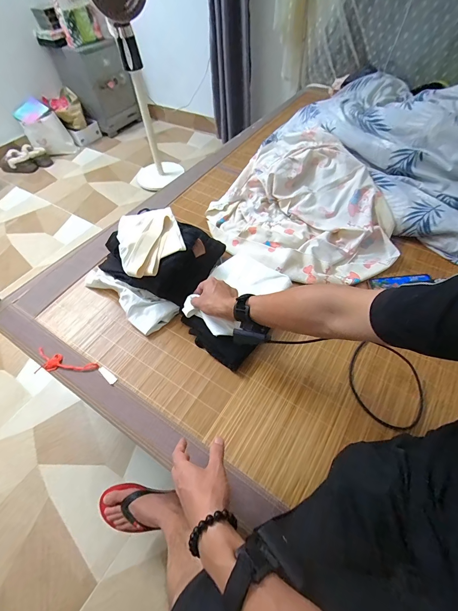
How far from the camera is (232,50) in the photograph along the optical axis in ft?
5.268

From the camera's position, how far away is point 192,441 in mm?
558

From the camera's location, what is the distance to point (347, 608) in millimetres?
358

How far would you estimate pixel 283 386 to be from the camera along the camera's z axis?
24.36 inches

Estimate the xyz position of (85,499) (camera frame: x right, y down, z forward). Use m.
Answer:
(-0.432, 0.582, 0.875)

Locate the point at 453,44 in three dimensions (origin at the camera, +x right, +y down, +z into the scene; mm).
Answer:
(945, -1099, 1227)

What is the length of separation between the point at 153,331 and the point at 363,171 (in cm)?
76.6

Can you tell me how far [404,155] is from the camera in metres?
0.857

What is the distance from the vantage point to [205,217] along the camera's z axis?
3.051ft

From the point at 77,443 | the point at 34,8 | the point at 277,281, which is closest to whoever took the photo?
the point at 277,281

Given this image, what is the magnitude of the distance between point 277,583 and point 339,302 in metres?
0.327

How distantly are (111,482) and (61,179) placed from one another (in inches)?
76.11

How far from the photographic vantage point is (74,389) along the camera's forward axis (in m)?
0.623

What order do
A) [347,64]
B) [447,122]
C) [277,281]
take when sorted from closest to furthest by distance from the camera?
[277,281] → [447,122] → [347,64]

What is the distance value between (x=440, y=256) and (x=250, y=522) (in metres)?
0.792

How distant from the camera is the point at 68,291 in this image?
0.796 metres

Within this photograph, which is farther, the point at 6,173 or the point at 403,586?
the point at 6,173

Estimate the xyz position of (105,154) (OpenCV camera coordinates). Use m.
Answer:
(-0.858, -1.048, 2.026)

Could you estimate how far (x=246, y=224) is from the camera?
2.899 ft

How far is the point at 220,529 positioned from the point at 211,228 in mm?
732

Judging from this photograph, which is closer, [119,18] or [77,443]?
[77,443]

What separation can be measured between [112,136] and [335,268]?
2269 mm

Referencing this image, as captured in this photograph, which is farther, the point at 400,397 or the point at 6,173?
the point at 6,173
